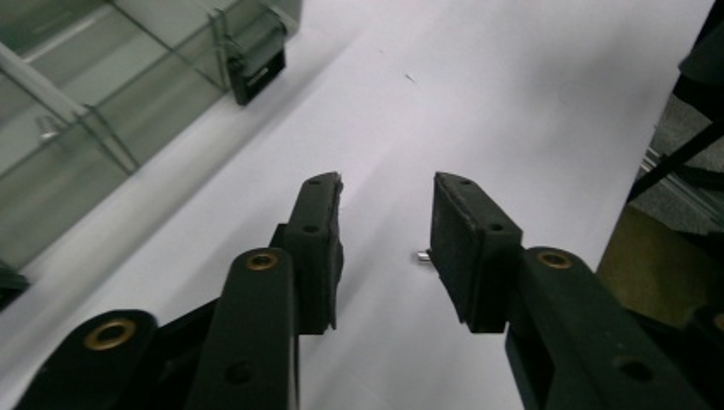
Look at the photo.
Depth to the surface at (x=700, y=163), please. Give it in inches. Maybe 44.7 in.
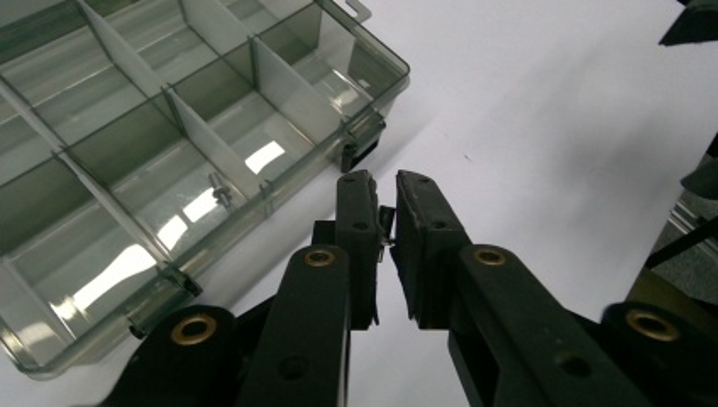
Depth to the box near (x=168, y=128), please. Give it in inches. Maybe 7.0 in.
